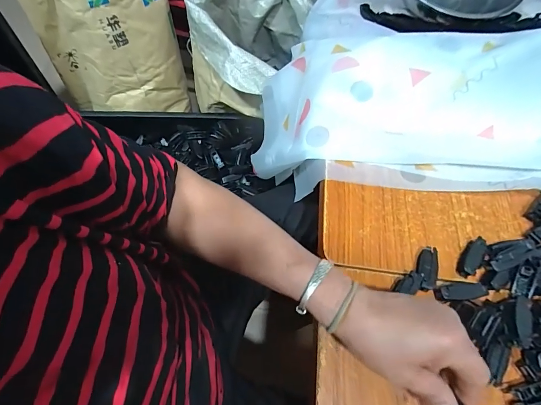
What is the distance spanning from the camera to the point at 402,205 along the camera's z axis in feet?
1.417

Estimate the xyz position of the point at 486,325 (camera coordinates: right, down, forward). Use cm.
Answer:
(21.3, 12.3, 35.4)

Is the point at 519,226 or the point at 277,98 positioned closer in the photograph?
the point at 519,226

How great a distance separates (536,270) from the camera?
1.256 feet

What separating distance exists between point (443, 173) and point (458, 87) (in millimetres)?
110

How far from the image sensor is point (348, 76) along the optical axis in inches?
18.87

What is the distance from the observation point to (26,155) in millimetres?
174

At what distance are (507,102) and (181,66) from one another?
0.733 metres

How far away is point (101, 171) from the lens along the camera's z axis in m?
0.223

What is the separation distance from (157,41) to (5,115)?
2.318 ft

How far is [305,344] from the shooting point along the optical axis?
32.17 inches

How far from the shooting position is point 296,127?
49.9 cm

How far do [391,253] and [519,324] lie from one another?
0.130 m

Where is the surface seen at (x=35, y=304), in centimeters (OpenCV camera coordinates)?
(-13.6, 5.9, 17.8)

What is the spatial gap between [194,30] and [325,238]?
0.537 meters

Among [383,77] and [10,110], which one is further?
[383,77]

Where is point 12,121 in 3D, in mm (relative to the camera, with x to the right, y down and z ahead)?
(-142, -44, 168)

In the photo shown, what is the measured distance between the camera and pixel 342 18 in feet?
1.822

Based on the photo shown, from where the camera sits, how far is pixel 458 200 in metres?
0.441

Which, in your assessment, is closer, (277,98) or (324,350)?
(324,350)

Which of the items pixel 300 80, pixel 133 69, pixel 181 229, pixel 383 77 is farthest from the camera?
pixel 133 69

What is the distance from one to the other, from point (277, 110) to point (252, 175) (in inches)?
8.25

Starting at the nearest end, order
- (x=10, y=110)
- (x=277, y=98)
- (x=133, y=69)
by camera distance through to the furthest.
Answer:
1. (x=10, y=110)
2. (x=277, y=98)
3. (x=133, y=69)
